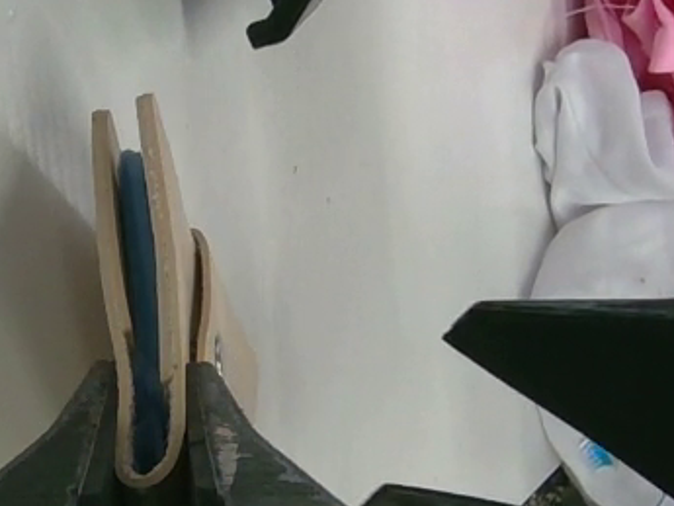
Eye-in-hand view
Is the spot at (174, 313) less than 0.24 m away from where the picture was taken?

Yes

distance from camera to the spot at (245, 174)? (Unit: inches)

9.0 in

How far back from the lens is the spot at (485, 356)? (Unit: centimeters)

19.9 cm

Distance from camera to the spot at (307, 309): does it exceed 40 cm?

No

